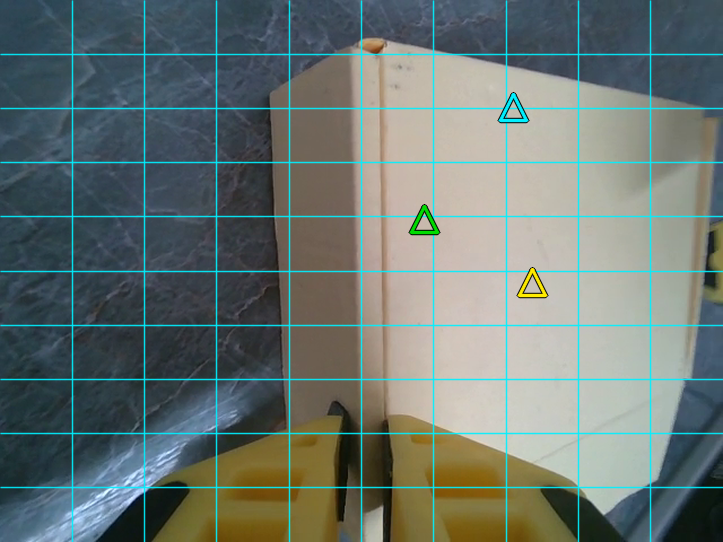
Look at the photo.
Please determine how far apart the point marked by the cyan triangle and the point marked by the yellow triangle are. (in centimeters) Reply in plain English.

The 3D distance between the point marked by the cyan triangle and the point marked by the yellow triangle comes to 4.3 cm.

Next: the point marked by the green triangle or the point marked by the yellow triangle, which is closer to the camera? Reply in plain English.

The nearer to the camera, of the point marked by the green triangle and the point marked by the yellow triangle, is the point marked by the green triangle.

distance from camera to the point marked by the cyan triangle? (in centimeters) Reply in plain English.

The range from the camera to the point marked by the cyan triangle is 10.1 cm.

